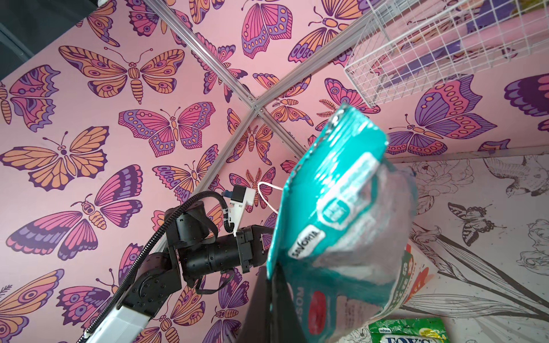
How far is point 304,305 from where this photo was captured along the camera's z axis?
0.295 ft

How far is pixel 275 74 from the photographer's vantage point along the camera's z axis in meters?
0.639

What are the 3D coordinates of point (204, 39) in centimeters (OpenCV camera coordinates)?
(-23.0, -42.2, 68.2)

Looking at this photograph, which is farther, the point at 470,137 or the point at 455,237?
the point at 470,137

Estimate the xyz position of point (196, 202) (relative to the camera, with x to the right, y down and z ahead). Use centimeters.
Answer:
(-13.5, 6.1, 35.8)

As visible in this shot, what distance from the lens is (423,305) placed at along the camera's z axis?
15.15 inches

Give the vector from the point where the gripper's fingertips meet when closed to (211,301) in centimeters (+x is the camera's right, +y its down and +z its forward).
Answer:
(-20.7, 40.6, 60.4)

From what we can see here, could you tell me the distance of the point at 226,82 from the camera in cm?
76.0

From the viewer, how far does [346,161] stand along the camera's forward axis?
75 millimetres

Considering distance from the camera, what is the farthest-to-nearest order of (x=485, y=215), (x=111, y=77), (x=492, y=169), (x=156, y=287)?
(x=111, y=77) → (x=492, y=169) → (x=485, y=215) → (x=156, y=287)

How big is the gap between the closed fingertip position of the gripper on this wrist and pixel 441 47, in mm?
329

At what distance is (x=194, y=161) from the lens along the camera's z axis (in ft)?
2.281

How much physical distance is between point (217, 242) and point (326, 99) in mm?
504

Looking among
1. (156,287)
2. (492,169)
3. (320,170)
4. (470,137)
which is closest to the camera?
(320,170)

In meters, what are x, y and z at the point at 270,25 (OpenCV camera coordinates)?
(0.004, -0.353, 0.517)

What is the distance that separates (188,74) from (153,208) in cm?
45.3

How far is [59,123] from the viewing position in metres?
0.533

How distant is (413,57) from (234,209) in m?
0.376

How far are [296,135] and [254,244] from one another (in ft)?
1.916

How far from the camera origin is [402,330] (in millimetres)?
372

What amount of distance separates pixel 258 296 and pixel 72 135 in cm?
73.5

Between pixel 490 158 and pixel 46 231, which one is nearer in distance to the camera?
pixel 490 158

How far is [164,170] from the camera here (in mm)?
649

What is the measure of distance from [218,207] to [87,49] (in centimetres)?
60.0

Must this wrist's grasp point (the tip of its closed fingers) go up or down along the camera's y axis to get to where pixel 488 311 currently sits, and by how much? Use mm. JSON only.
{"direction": "down", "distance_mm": 176}

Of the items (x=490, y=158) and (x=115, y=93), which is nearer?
(x=490, y=158)

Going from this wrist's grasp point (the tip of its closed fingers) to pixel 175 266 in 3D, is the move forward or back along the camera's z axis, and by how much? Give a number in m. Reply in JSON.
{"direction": "forward", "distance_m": 0.224}
